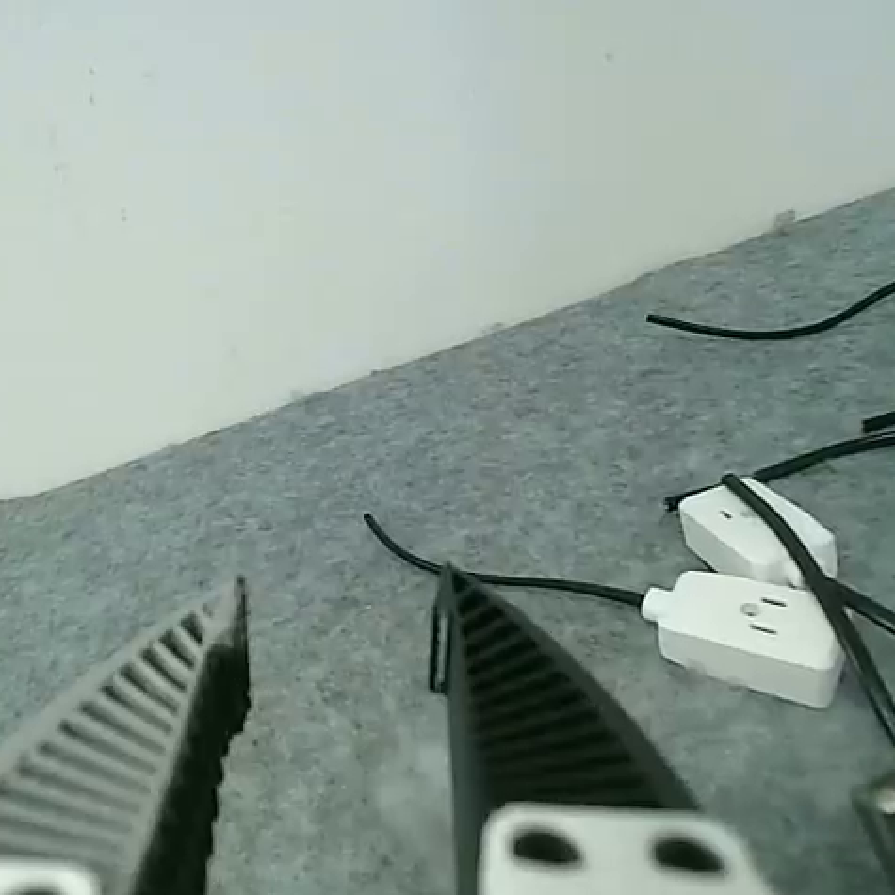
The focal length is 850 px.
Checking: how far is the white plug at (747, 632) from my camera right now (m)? about 0.255 meters
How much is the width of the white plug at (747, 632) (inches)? about 1.3 inches
